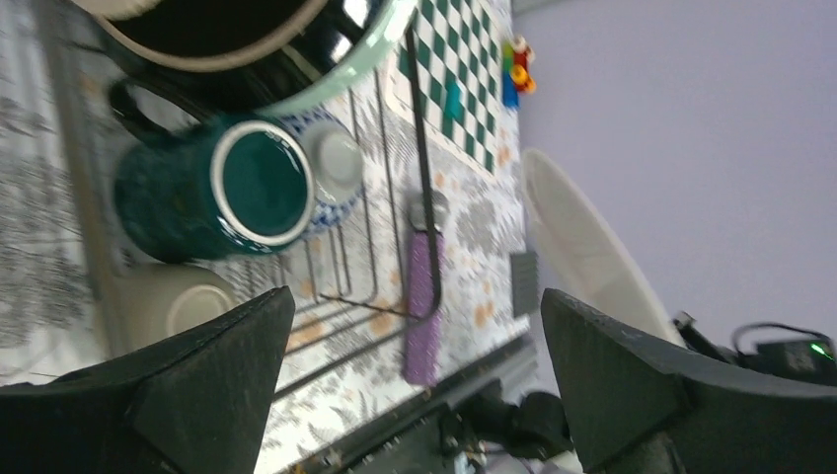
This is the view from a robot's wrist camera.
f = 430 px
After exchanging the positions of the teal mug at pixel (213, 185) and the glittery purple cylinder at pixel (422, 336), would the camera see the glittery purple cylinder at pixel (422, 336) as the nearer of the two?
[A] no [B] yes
B
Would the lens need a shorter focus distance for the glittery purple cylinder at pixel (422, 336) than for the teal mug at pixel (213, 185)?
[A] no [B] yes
A
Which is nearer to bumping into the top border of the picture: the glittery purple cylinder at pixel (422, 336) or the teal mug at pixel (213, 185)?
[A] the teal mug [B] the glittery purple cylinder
A
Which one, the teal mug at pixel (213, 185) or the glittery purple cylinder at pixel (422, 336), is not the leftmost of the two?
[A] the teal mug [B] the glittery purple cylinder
B
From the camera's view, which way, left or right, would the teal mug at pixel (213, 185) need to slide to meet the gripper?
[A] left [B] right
B
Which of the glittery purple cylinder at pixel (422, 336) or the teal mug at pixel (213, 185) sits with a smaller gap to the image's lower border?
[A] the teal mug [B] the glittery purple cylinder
B
